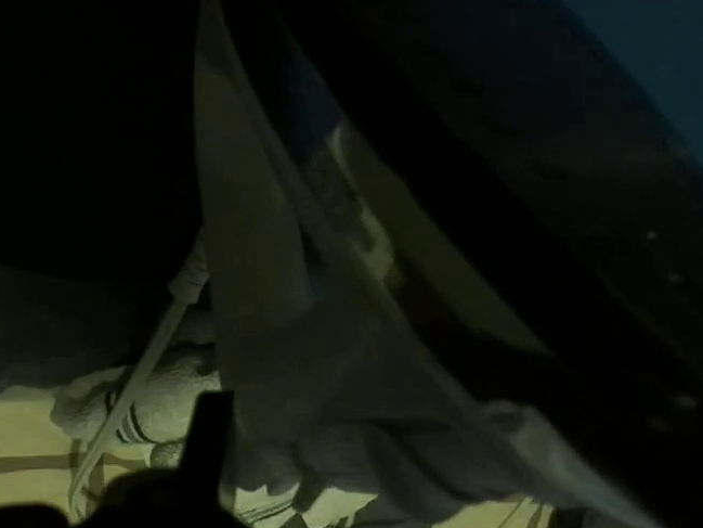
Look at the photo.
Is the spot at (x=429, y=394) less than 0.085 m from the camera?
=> nope
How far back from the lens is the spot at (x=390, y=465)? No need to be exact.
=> 15 cm
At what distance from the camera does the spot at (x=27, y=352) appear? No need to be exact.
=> 35 cm
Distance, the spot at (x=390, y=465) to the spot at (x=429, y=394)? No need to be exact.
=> 3 cm
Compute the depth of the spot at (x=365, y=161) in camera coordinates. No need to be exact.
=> 13 cm
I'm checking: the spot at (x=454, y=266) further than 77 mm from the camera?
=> yep
